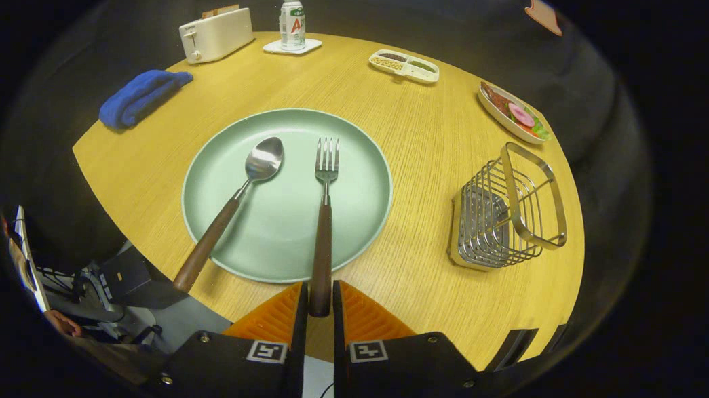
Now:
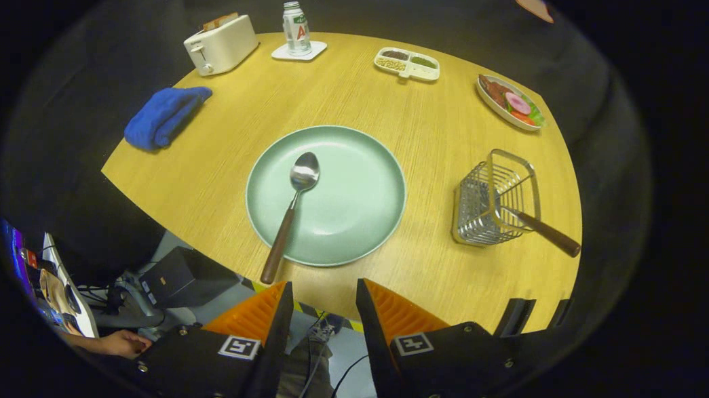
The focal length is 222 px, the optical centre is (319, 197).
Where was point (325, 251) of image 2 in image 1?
[277, 261]
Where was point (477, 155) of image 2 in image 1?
[478, 162]
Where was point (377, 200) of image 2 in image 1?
[354, 199]
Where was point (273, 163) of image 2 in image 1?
[228, 146]
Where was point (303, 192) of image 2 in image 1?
[258, 182]
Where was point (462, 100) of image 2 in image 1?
[462, 105]
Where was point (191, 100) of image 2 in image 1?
[168, 81]
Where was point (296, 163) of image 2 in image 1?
[256, 147]
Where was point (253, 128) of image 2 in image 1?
[221, 112]
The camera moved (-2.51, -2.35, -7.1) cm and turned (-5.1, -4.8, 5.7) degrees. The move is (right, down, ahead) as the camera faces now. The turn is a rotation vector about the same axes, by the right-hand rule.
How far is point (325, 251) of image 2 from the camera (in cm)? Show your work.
Same point in image 1: (277, 261)
Lens distortion: too large to triangulate
Depth ≈ 25.9 cm
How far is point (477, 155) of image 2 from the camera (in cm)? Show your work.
Same point in image 1: (478, 162)
Lens distortion: too large to triangulate
Depth ≈ 30.3 cm
